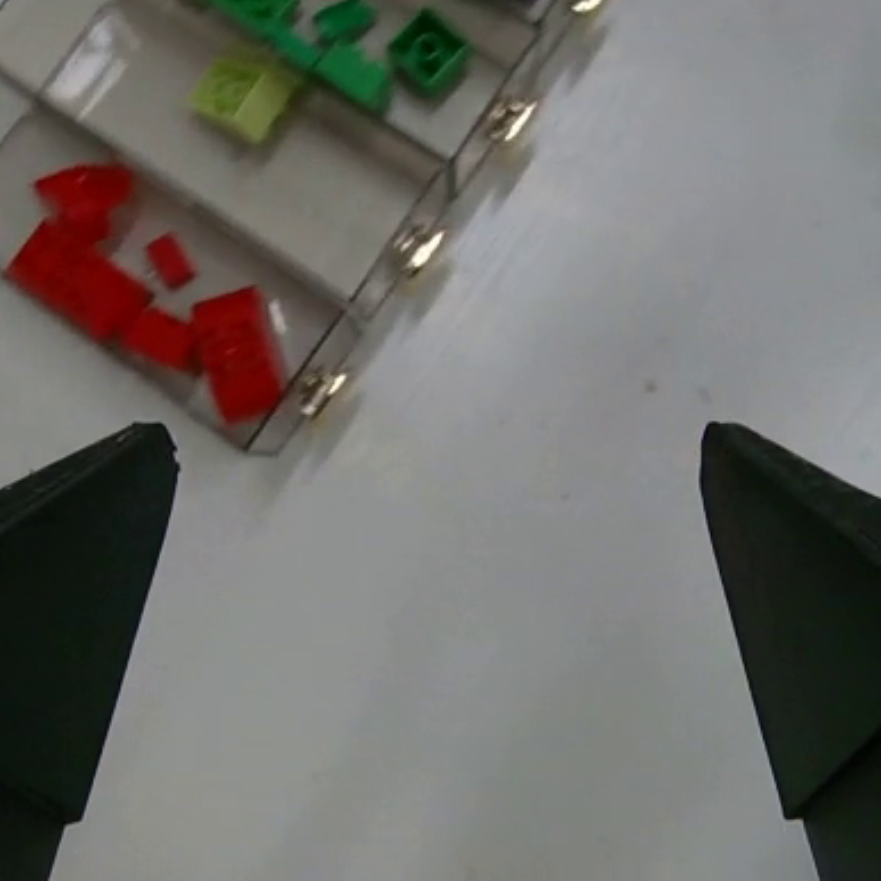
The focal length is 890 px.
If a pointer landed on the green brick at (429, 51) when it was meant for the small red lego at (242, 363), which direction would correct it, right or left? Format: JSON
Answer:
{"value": "left"}
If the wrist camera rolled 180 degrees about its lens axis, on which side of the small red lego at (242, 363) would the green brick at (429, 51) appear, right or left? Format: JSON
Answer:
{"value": "left"}
